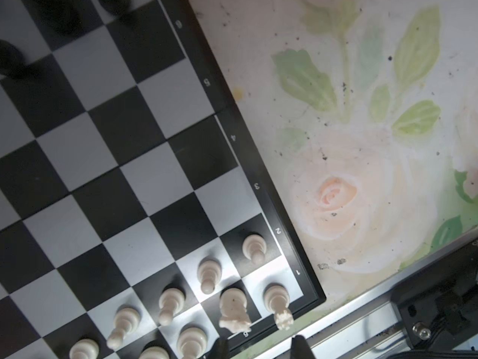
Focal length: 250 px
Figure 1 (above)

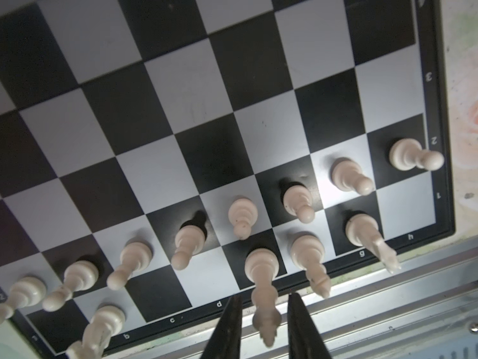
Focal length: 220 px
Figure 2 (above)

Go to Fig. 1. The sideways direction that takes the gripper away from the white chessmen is right.
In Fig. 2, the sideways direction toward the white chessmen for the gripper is right.
